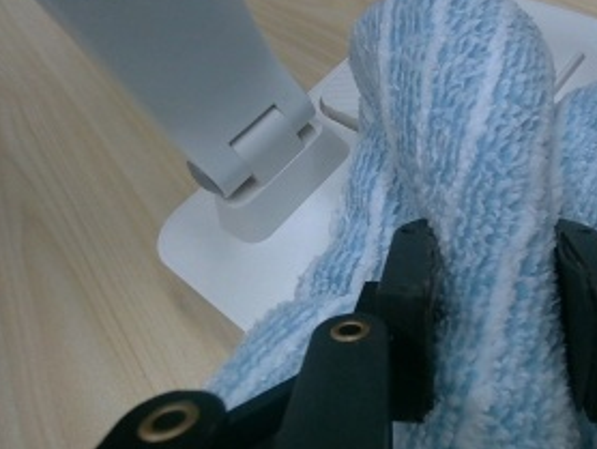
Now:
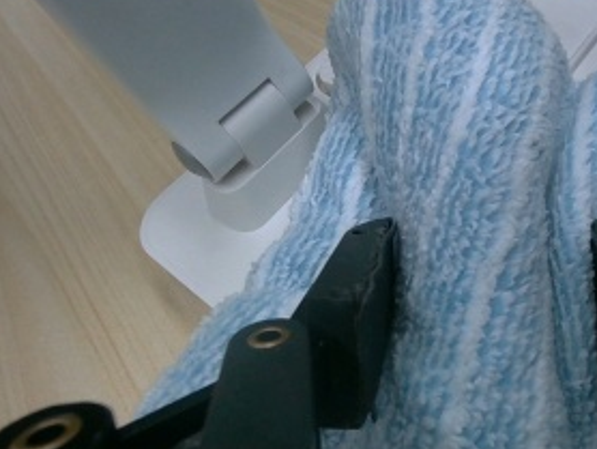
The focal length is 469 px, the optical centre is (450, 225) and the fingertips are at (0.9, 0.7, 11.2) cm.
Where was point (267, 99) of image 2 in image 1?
[273, 123]
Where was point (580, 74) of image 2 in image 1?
[560, 94]
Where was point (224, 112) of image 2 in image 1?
[234, 134]
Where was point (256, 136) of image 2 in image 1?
[263, 156]
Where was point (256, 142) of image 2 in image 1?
[263, 162]
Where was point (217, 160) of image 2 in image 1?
[228, 177]
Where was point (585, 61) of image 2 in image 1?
[567, 83]
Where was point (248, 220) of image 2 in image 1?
[255, 232]
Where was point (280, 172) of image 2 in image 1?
[285, 188]
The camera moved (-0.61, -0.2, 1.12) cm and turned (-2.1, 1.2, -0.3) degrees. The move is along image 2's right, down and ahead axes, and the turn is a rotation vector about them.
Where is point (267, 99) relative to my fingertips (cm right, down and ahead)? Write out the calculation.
Match in image 1: (273, 123)
Lens distortion: small
Without the rotation = (273, 123) rotated by (2.1, -1.2, 0.3) degrees = (261, 103)
Shift in x = 261 - 267 = -6 px, too small to triangulate
Depth by eye ≈ 12.5 cm
Right of the camera = (x - centre x) * depth / focal length = (267 - 450) * 12.5 / 469 = -4.9 cm
Down from the camera = (y - centre y) * depth / focal length = (99 - 225) * 12.5 / 469 = -3.4 cm
From the fingertips = (right, down, depth) - fingertips = (-4.9, -3.4, 12.5) - (0.9, 0.7, 11.2) = (-5.8, -4.1, 1.3) cm
Would the fingertips close on that exact spot? no
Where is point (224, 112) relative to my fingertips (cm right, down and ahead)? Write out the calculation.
Match in image 1: (234, 134)
Lens distortion: small
Without the rotation = (234, 134) rotated by (2.1, -1.2, 0.3) degrees = (221, 114)
Shift in x = 221 - 224 = -3 px, too small to triangulate
Depth by eye ≈ 11.8 cm
Right of the camera = (x - centre x) * depth / focal length = (224 - 450) * 11.8 / 469 = -5.7 cm
Down from the camera = (y - centre y) * depth / focal length = (112 - 225) * 11.8 / 469 = -2.8 cm
From the fingertips = (right, down, depth) - fingertips = (-5.7, -2.8, 11.8) - (0.9, 0.7, 11.2) = (-6.6, -3.5, 0.6) cm
Would the fingertips close on that exact spot? no
